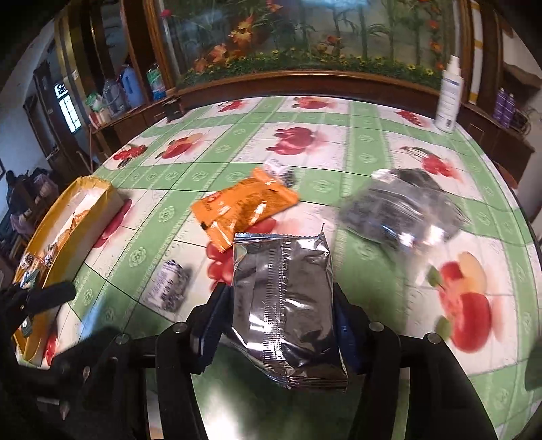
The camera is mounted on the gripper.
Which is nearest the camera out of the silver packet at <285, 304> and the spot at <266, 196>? The silver packet at <285, 304>.
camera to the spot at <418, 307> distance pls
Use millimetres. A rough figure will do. Roughly 114 mm.
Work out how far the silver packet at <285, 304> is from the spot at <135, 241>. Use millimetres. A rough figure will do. Roughly 178 mm.
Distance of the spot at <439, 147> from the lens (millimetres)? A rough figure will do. Roughly 242 mm.
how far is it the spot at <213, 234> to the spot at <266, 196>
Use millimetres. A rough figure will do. Roughly 55 mm.
